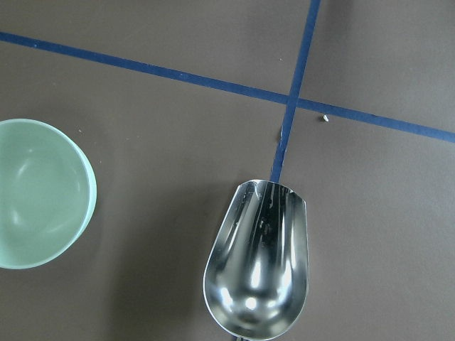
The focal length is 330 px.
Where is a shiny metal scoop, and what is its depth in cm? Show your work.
Location: (257, 269)
Edge pixels: (211, 248), (307, 272)
Apparent size = sqrt((307 - 211)^2 + (272 - 248)^2) = 99 px
True size ≈ 9.7 cm
Distance from the camera = focal length * true size / apparent size = 330 * 9.7 / 99 = 32.3 cm
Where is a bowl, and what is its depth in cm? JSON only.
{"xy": [47, 184], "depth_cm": 34.8}
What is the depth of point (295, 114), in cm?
34.8
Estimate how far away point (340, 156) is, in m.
0.345
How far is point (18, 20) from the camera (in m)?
0.360
